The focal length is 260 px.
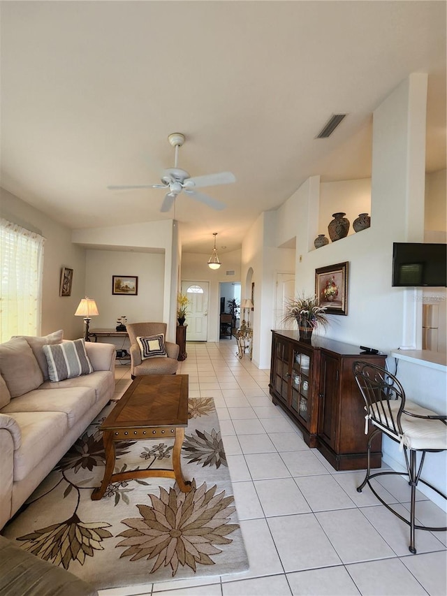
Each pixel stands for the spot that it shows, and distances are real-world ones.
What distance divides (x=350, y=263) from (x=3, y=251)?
4.18m

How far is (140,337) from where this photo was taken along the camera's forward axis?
4.41 m

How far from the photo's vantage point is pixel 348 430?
222 centimetres

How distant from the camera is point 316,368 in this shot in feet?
8.34

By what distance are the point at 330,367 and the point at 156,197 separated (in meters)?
3.41

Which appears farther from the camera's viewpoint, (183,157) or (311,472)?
(183,157)

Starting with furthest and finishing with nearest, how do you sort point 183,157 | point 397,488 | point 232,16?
point 183,157
point 397,488
point 232,16

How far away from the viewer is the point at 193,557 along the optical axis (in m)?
1.42

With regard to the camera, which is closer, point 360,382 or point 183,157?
point 360,382

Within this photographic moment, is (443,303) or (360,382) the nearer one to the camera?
(360,382)

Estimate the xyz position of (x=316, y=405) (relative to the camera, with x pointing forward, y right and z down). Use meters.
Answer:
(2.52, 0.91, 1.06)

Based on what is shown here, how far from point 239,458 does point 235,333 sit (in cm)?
702

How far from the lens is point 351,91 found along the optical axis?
2324mm

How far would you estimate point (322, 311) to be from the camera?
11.2ft

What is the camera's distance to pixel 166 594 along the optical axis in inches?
48.4

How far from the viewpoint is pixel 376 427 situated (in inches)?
83.9

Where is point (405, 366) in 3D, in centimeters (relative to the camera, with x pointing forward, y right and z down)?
(218, 155, 58)

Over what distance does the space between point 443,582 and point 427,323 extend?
206cm

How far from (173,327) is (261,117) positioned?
4.04m

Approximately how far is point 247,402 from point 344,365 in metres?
1.82

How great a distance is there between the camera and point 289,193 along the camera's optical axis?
4590 mm

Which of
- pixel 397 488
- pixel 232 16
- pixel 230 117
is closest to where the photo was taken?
pixel 232 16

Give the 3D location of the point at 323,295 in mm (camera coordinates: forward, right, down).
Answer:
(3514, 1374, -38)
